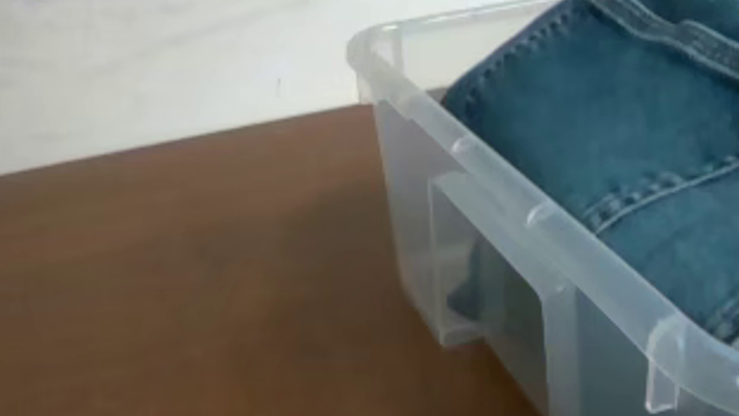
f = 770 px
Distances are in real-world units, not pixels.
The spot at pixel (x=569, y=200) lies at a distance from the spot at pixel (x=336, y=39) of about 0.379 metres.
Seen from the camera, the spot at pixel (x=569, y=200) lies at a depth of 0.286 metres.
The spot at pixel (x=590, y=250) lies at a distance from the spot at pixel (x=310, y=336) of about 0.214 metres.
The spot at pixel (x=471, y=253) and the spot at pixel (x=169, y=150) are 0.338 metres apart.
The nearer to the camera, of the spot at pixel (x=336, y=39) and the spot at pixel (x=310, y=336), is the spot at pixel (x=310, y=336).
